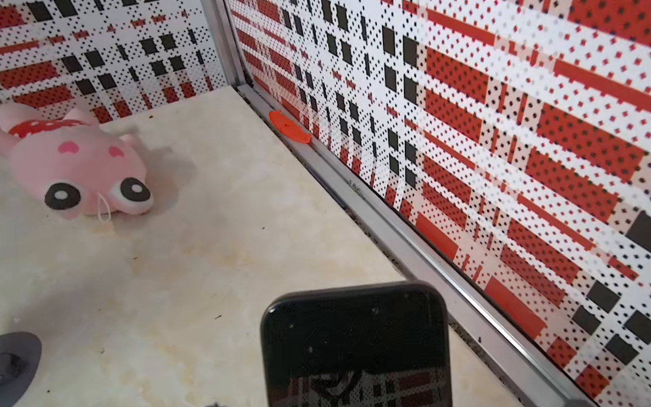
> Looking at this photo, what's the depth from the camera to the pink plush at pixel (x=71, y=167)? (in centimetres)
about 42.1 centimetres
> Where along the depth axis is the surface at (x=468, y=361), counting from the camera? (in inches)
about 10.7 inches
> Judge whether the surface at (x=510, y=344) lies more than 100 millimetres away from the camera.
yes
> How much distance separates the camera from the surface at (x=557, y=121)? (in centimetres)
about 20.8 centimetres
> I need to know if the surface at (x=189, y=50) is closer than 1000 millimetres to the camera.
yes
